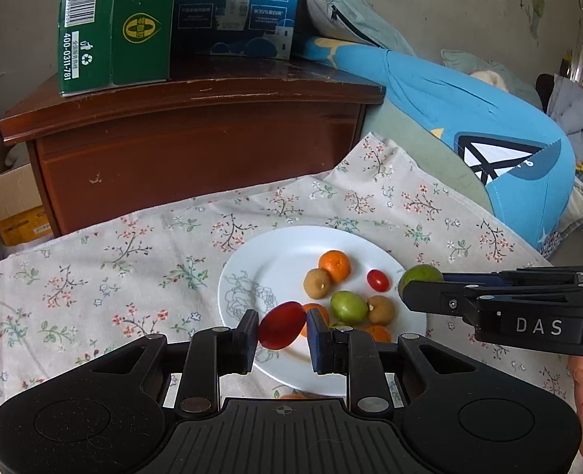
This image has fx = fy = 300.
Q: Report the point-to-point distance between the white plate @ <284, 246> and the spot at <400, 164>.
A: 21.4 cm.
Q: The white plate @ <284, 246> nearer to the lens than the red cherry tomato @ <280, 325>?
A: No.
Q: I want to know how far the floral cloth @ <122, 246> is from the camera.
A: 30.2 cm.
Q: Depth of the spot at <325, 339> from the viewer?
A: 10.7 cm.
Q: How far off is the spot at <112, 266> from whoever took this picture?
A: 28.0 cm.
Q: What is the depth value of the spot at <76, 61>?
A: 19.4 cm.
Q: Could you work out the distance between the red cherry tomato @ <280, 325> and the spot at <325, 339>?
A: 4.0 cm.
